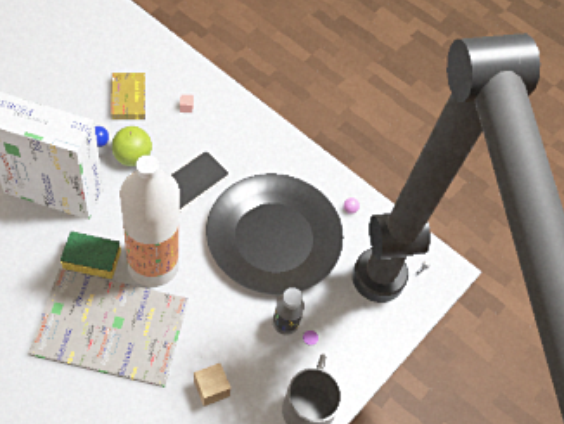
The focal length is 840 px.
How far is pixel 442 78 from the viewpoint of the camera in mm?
2526

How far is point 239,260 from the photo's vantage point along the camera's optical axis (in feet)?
4.718

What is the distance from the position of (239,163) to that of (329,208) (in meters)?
0.190

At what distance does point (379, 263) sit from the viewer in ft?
4.471

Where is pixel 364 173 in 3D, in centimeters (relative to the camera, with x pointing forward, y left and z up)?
(232.6, -22.5, 10.5)

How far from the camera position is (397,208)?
1.229 metres

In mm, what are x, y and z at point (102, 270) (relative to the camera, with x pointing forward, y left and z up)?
(1378, 297, -98)

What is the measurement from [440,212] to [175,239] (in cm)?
114.6

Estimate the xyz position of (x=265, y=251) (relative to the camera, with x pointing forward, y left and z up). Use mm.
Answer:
(1455, 29, -69)

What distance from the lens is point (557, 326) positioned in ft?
2.620

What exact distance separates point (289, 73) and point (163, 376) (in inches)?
53.32

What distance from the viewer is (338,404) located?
1.282 m

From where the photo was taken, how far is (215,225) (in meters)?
1.455

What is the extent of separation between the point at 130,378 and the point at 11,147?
41.3 centimetres

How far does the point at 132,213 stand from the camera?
1.203m

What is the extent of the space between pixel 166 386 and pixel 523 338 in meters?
1.121

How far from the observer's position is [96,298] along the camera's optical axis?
1372mm

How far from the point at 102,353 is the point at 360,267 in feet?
1.472
